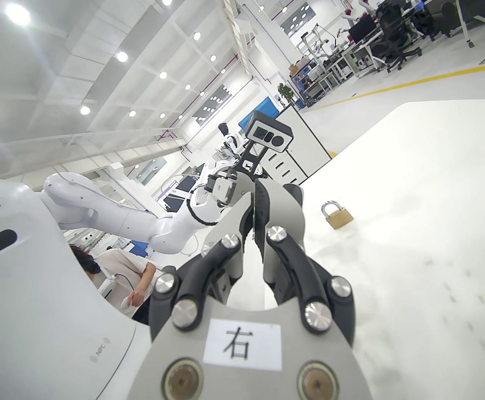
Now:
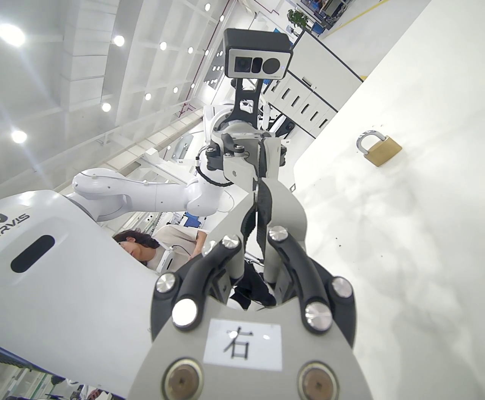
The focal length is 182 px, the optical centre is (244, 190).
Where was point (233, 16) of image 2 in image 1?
[233, 72]
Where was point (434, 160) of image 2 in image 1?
[375, 231]
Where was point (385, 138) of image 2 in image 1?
[342, 209]
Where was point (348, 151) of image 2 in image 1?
[314, 213]
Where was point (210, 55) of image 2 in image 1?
[204, 96]
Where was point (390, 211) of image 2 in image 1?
[342, 265]
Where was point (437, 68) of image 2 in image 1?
[383, 165]
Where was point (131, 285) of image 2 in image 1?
[83, 305]
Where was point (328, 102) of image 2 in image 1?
[300, 165]
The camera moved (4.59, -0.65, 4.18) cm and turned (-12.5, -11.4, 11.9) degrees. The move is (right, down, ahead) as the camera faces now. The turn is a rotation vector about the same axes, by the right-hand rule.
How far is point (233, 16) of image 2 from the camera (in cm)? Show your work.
In image 1: (233, 72)
Lens distortion: too large to triangulate
Depth by eye ≈ 482.0 cm
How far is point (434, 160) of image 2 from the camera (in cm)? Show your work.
In image 1: (375, 231)
Lens distortion: too large to triangulate
Depth by eye ≈ 21.1 cm
